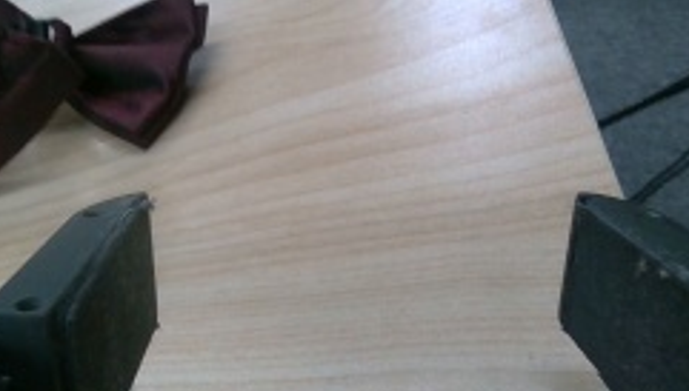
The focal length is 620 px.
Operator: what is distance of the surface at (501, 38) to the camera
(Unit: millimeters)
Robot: The depth of the surface at (501, 38) is 185 millimeters.
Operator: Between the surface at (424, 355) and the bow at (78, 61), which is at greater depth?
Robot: Ranking the surface at (424, 355) and the bow at (78, 61) by depth, the farther comes out as the bow at (78, 61).
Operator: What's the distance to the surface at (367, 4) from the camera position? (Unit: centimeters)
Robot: The surface at (367, 4) appears at a camera distance of 21.3 centimeters.
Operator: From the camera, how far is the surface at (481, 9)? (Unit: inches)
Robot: The range from the camera to the surface at (481, 9) is 7.7 inches.
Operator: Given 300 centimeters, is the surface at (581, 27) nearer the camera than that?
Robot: yes
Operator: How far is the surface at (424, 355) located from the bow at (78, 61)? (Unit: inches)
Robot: The real-world distance between the surface at (424, 355) and the bow at (78, 61) is approximately 5.7 inches.
